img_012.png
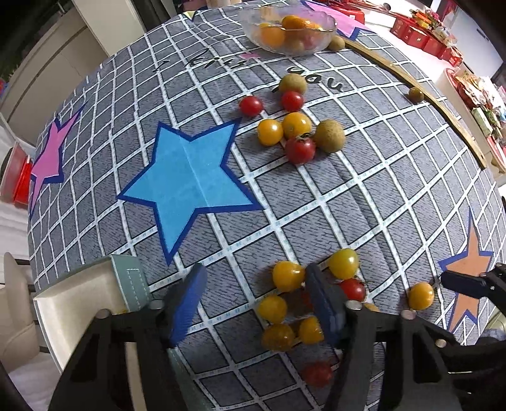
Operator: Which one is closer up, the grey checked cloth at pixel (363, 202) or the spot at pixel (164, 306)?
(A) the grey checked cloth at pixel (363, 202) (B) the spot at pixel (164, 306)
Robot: B
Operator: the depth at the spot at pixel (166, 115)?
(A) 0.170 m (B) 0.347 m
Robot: A
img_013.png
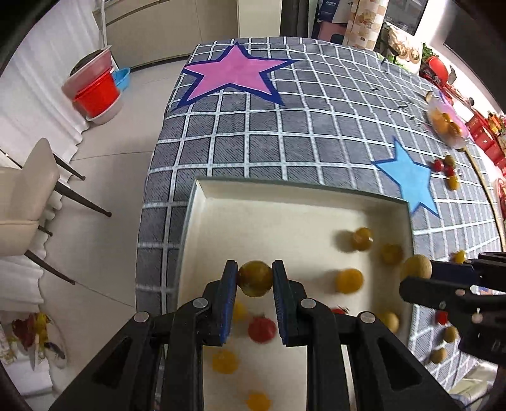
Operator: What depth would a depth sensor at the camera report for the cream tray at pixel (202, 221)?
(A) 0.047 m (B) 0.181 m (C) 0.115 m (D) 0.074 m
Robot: B
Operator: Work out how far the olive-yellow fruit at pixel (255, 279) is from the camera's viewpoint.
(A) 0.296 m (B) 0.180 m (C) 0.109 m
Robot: C
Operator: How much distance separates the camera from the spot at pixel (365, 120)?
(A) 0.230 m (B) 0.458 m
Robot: A
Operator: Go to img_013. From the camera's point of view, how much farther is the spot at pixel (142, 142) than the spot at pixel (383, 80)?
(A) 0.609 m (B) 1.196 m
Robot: A
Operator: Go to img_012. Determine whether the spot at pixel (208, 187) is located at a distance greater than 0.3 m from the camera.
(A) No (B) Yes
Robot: A
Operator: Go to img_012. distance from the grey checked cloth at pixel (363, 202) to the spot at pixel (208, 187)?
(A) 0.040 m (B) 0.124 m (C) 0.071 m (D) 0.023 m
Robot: B
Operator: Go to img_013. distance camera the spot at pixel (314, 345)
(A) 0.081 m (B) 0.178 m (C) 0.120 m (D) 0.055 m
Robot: D
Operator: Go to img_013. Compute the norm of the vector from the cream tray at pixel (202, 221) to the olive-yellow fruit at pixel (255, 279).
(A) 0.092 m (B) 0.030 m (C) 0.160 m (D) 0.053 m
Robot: A
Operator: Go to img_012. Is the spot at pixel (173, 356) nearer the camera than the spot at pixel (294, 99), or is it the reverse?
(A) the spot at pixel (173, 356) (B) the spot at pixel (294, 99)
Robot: A
